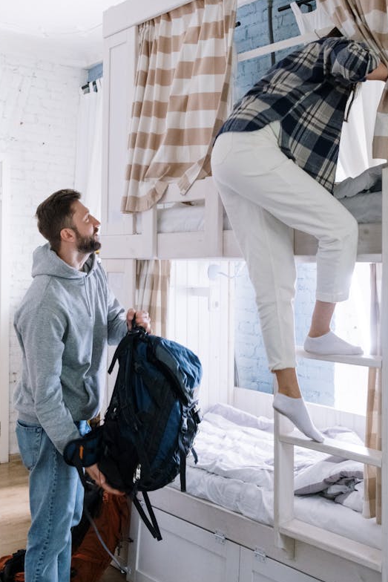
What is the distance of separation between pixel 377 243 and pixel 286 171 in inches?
14.5

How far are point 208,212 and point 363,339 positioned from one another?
1117mm

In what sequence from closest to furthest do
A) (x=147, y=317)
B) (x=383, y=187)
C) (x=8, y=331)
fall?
(x=383, y=187) → (x=147, y=317) → (x=8, y=331)

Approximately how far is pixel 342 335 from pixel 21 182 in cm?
280

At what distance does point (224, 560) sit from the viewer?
2.62 meters

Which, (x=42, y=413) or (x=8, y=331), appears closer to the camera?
(x=42, y=413)

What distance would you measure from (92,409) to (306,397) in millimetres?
1549

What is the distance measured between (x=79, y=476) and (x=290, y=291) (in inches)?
39.4

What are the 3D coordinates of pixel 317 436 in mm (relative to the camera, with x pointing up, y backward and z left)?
(-471, -2194, -403)

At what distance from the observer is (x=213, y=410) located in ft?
12.2

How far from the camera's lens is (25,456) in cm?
237

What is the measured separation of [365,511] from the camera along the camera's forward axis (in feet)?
7.45

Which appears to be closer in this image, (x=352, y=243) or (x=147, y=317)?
(x=352, y=243)

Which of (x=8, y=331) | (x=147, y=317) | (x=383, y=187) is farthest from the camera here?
(x=8, y=331)

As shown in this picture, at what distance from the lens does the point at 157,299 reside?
10.0 ft

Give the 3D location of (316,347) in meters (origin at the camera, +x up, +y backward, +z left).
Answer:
(-0.18, -2.17, -0.40)

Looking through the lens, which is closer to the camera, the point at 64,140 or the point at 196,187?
the point at 196,187

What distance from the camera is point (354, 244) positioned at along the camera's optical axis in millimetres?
2035

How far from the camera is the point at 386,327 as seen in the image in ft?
6.58

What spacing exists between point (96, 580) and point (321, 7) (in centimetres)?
244

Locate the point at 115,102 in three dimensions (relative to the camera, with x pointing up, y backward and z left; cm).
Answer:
(90, -317, 38)

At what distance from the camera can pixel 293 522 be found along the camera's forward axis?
2.31 metres

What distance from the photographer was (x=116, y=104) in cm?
317
